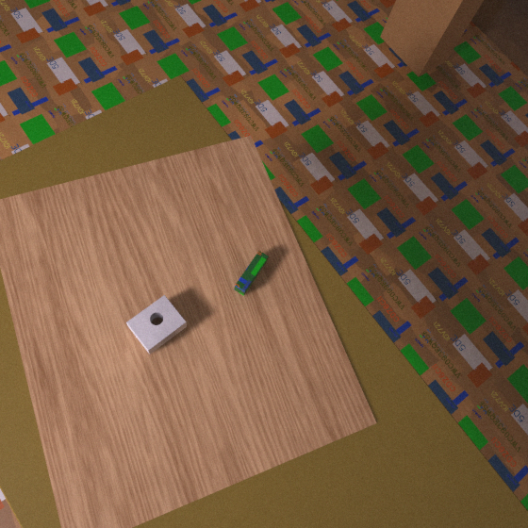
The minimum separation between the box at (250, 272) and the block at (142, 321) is 9.2 cm.
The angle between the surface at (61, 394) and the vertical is 90°.
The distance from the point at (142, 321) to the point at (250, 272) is 17.4 cm.
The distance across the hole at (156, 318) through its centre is 1.9 cm.
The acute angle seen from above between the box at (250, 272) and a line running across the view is 58°.
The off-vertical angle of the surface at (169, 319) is 90°.
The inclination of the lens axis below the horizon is 67°.
